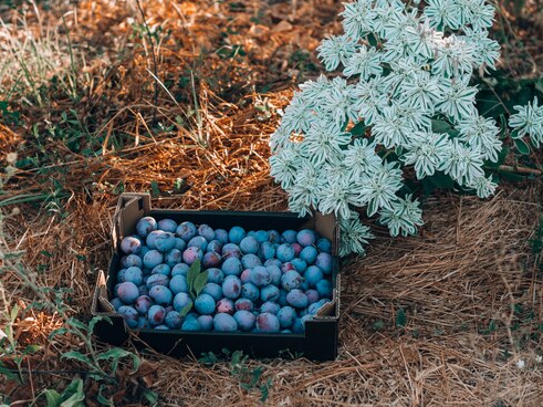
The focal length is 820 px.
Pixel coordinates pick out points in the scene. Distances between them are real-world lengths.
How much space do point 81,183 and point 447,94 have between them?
1429 mm

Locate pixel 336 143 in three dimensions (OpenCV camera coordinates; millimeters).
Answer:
(209, -193, 2625)

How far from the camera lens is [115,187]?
3125 millimetres

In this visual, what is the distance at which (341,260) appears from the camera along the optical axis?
290cm

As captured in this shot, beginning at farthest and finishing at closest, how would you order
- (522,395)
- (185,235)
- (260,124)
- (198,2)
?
(198,2) → (260,124) → (185,235) → (522,395)

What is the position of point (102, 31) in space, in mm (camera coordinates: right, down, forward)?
(-857, -871, 4157)

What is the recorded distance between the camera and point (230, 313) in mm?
2601

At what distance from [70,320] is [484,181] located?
55.1 inches

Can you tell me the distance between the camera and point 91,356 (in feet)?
8.30

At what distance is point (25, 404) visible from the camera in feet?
7.82

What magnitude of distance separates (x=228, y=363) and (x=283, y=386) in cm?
19

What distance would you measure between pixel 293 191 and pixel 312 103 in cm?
30

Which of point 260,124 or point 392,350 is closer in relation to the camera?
point 392,350

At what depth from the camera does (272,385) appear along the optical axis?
2461 mm

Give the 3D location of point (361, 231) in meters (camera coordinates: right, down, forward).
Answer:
(0.31, 0.10, 2.81)

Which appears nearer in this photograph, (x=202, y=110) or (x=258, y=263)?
(x=258, y=263)

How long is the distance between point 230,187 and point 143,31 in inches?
41.9

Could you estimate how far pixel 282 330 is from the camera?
102 inches

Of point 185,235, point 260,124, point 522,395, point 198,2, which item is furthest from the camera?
point 198,2

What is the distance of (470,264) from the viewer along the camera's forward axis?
2.87 metres

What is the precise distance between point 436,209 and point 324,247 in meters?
0.52

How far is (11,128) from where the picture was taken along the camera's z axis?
11.5 ft

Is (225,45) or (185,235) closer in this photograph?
(185,235)
